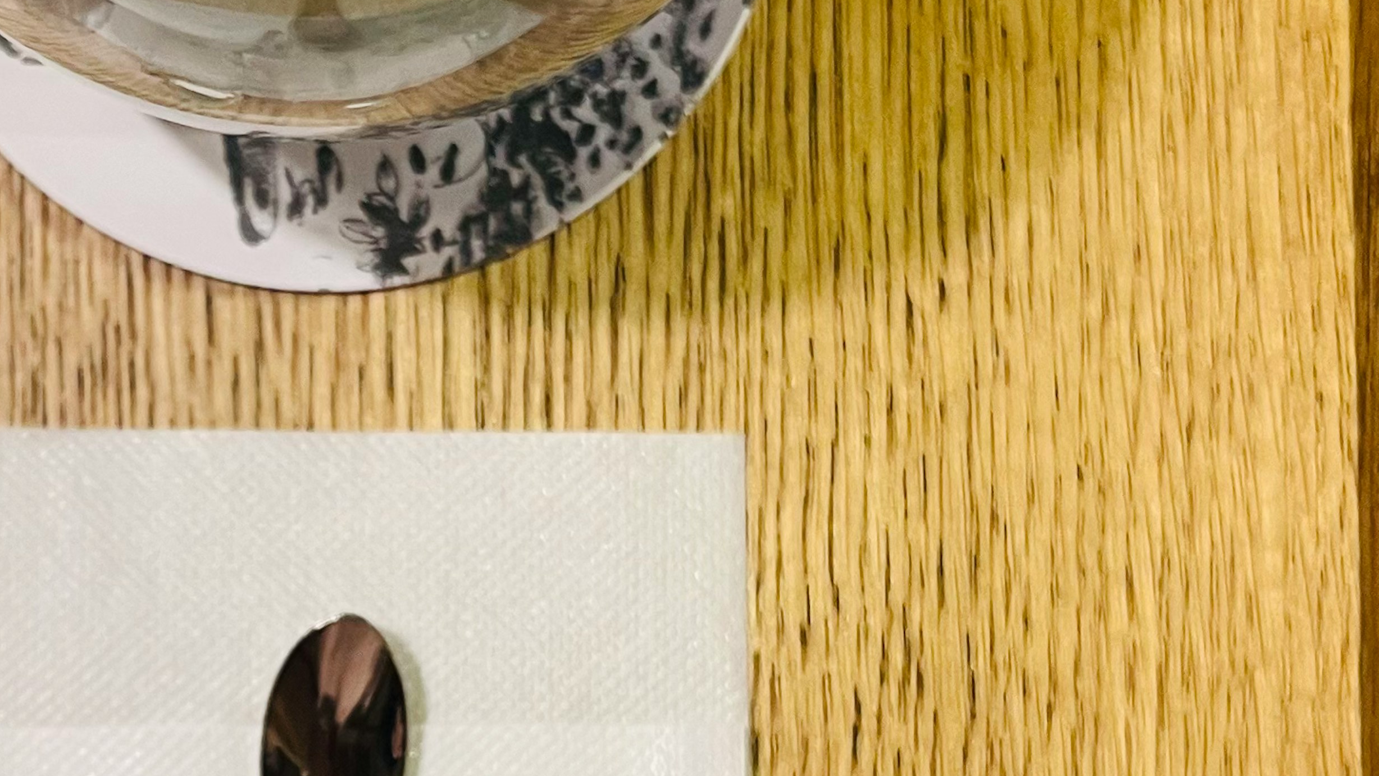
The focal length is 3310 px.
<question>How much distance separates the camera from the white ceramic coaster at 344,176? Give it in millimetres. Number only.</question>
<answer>333</answer>
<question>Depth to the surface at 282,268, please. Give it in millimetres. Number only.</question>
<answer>334</answer>
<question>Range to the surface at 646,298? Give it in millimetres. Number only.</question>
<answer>337</answer>
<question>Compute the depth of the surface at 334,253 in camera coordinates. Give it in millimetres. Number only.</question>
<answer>334</answer>
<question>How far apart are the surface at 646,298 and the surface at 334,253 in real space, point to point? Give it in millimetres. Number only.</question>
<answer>32</answer>
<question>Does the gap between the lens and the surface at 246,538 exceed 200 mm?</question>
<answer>yes</answer>
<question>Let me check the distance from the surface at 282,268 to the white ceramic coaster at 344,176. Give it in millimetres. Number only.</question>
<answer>11</answer>
